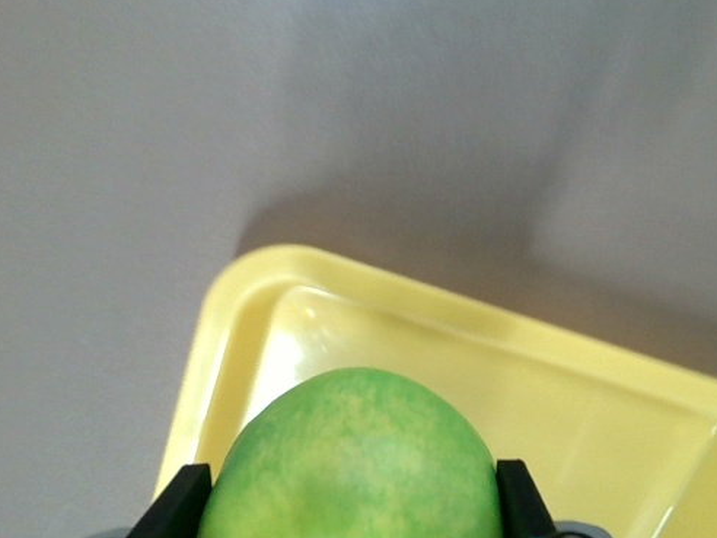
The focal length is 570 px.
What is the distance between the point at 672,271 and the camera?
0.234 meters

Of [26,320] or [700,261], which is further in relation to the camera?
[26,320]

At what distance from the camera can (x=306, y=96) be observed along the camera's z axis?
0.728ft

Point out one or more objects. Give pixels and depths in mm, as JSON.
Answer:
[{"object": "apple", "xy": [353, 497], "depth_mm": 119}, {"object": "tray", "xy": [621, 419], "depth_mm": 250}]

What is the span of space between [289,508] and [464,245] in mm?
143

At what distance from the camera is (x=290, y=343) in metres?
0.245

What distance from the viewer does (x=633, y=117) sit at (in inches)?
8.54

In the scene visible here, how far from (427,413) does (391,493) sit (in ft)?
0.083

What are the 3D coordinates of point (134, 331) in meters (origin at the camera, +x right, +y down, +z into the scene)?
(-0.099, 0.028, 0.254)

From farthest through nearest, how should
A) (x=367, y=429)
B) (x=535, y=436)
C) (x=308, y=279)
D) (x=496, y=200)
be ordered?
(x=535, y=436)
(x=496, y=200)
(x=308, y=279)
(x=367, y=429)

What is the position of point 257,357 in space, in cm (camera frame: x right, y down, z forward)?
(-4.3, 3.8, 24.6)

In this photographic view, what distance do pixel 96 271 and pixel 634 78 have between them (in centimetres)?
23.4

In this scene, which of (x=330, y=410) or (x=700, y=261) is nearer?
(x=330, y=410)

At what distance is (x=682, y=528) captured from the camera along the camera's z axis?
0.262 meters

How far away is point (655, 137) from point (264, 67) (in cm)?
15.7

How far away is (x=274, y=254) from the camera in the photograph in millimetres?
207

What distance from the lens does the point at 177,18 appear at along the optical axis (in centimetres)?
21.6

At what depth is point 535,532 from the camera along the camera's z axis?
114mm
